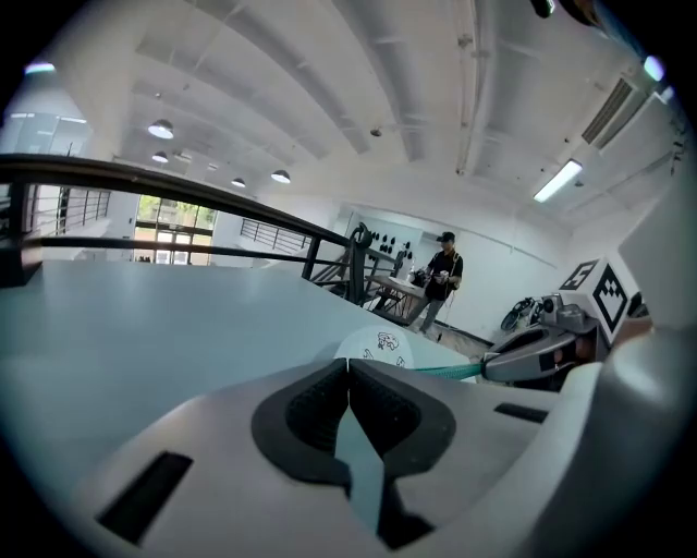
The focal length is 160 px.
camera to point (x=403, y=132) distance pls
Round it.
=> roughly 2.6 meters
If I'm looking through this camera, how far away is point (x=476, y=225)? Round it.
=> roughly 3.0 meters
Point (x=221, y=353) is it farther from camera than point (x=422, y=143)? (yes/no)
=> no
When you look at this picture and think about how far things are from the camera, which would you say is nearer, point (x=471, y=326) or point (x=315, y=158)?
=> point (x=471, y=326)
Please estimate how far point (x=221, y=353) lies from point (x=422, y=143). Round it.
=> roughly 4.5 meters
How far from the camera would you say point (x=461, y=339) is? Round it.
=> roughly 2.9 meters
